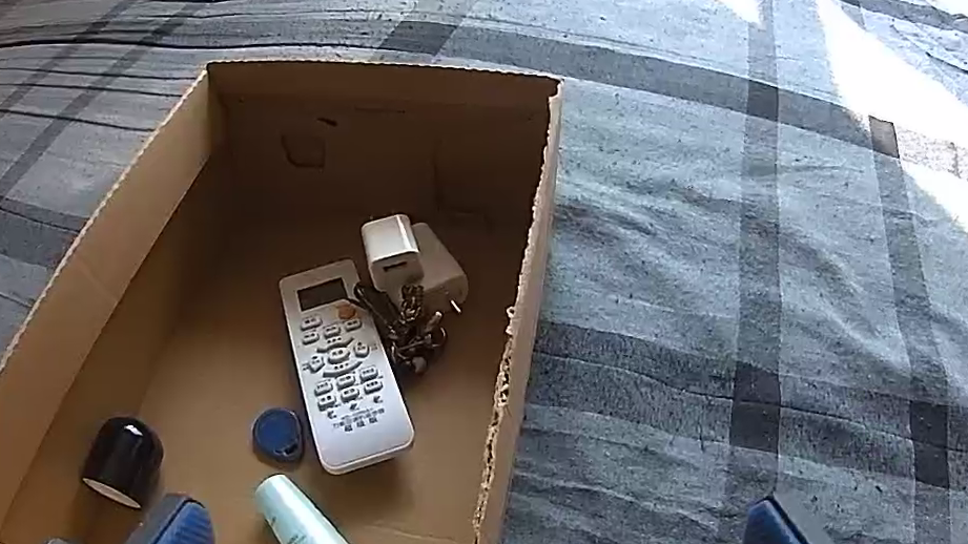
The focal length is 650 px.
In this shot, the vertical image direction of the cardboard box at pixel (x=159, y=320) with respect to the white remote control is up.
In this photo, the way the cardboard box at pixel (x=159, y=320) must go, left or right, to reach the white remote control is right.
